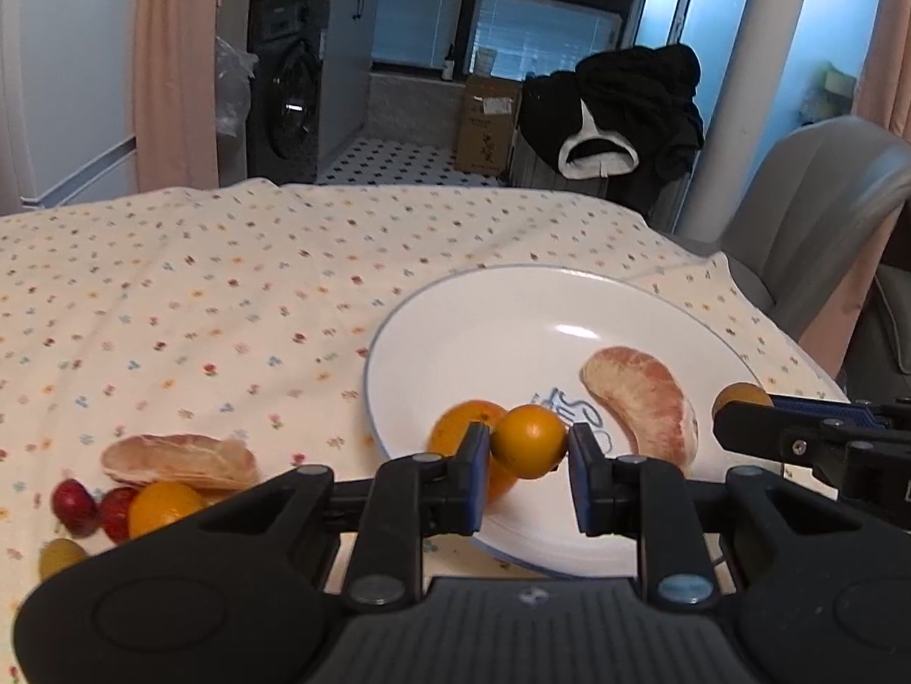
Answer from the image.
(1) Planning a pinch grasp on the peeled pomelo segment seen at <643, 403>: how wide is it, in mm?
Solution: 40 millimetres
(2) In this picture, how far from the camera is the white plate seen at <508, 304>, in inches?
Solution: 12.2 inches
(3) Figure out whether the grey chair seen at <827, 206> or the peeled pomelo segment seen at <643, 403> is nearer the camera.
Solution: The peeled pomelo segment
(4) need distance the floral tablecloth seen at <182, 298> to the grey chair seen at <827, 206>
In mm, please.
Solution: 1088 millimetres
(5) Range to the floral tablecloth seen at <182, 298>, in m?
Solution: 0.287 metres
